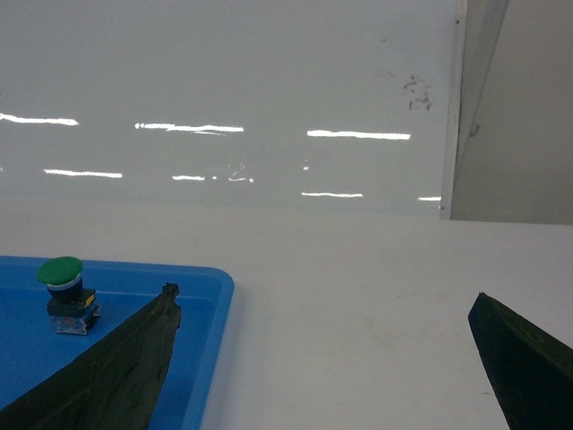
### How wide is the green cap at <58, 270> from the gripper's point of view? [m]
I'd estimate 0.039 meters.

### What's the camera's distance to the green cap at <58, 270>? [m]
Close to 0.338 meters.

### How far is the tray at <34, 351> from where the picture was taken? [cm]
Somewhere near 34.8 centimeters.

